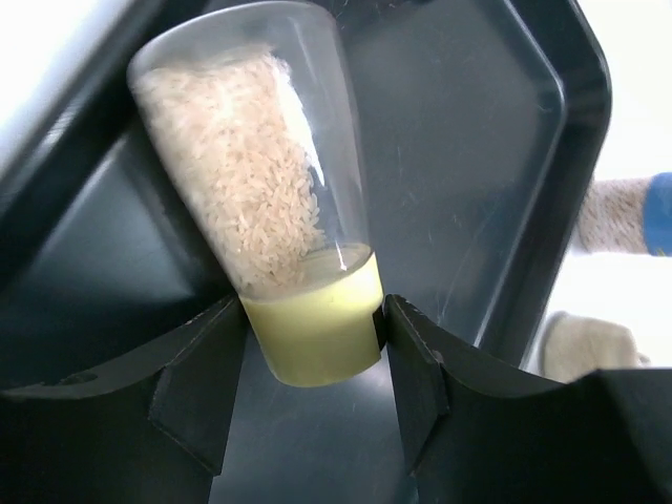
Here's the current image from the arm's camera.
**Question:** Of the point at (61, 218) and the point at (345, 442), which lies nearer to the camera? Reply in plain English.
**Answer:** The point at (61, 218) and the point at (345, 442) differ in depth, and the closer of them is the point at (61, 218).

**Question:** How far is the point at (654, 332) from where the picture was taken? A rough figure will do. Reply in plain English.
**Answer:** Relative to the camera, the point at (654, 332) sits at a depth of 386 mm.

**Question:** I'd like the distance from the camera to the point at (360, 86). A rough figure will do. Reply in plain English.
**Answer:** Along the camera's viewing axis, the point at (360, 86) is 187 mm out.

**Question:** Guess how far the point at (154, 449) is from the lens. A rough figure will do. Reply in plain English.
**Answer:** The depth of the point at (154, 449) is 70 mm.

